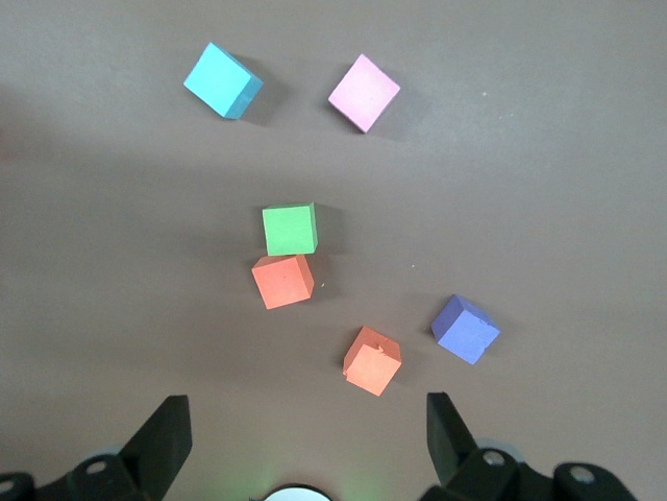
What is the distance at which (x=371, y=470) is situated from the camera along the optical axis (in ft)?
2.171

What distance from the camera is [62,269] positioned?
1.992ft

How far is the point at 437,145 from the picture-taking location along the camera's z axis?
521 millimetres

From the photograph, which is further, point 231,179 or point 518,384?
point 518,384

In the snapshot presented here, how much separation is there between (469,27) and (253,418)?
0.638 meters

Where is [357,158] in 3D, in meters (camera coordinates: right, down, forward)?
(0.029, -0.124, 0.534)

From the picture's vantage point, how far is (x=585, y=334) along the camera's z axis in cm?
57.1

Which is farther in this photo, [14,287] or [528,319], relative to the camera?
[14,287]

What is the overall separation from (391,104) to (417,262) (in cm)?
21.3

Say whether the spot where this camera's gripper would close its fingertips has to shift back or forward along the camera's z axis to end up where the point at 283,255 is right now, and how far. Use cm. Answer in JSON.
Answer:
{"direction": "forward", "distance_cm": 37.5}

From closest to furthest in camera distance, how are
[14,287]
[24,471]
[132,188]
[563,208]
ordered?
[563,208]
[132,188]
[14,287]
[24,471]

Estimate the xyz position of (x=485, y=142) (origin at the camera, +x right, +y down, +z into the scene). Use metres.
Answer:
(0.192, -0.141, 0.516)

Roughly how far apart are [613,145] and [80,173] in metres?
0.715

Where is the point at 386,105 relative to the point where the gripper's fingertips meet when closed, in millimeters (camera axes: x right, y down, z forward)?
(70, -231, 308)

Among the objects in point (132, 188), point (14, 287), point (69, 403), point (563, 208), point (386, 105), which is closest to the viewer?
point (386, 105)

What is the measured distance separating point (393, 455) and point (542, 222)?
0.427 m

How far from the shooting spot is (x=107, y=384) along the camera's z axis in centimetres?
65.7

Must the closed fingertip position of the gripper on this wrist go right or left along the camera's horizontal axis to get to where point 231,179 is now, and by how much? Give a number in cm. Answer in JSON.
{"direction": "left", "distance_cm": 13.2}

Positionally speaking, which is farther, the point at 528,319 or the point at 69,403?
the point at 69,403

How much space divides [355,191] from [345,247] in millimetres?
80

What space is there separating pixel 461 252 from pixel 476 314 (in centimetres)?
8.7

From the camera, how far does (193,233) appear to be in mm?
578

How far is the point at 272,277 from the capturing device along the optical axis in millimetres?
523

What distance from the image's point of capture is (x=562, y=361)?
585 millimetres

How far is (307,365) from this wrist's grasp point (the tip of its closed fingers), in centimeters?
47.1

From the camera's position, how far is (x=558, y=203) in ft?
1.732

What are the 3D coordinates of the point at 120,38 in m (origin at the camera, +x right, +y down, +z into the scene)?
(-0.279, -0.277, 0.517)
